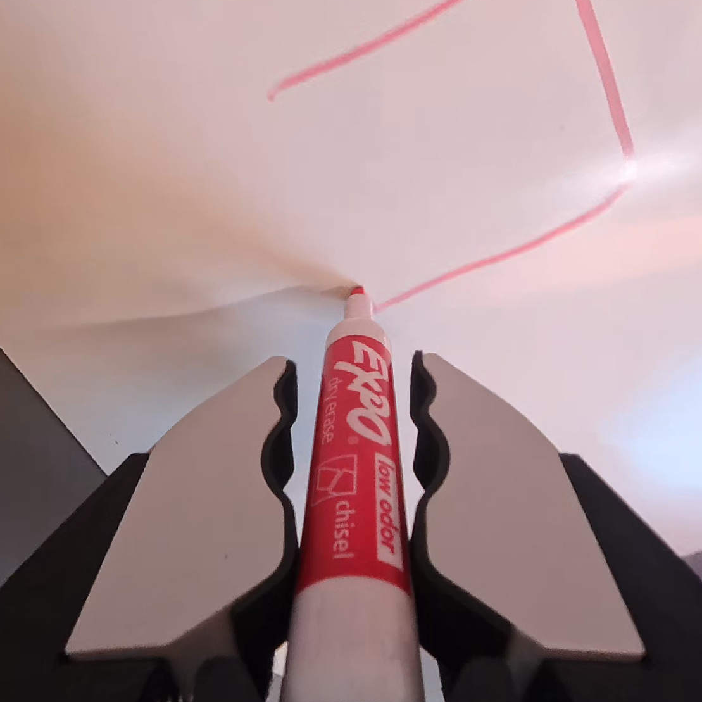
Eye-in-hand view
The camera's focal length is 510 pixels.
> Depth-wise, which is further back, point (17, 279) or the red marker near (355, 478)?
Point (17, 279).
> Depth-wise, which is further back, point (620, 428) or point (383, 470)?
Point (620, 428).
> Depth-wise, which is further back, point (627, 254) or point (428, 19)?
Point (627, 254).
> Depth-wise, which is further back, point (54, 569) or point (564, 57)?
Point (564, 57).
> Estimate, in the real 3D scene, the distance from point (620, 428) to the red marker near (355, 478).
Around 5.3 in.
> how far between point (428, 19) and point (17, 279)
Around 5.3 in.
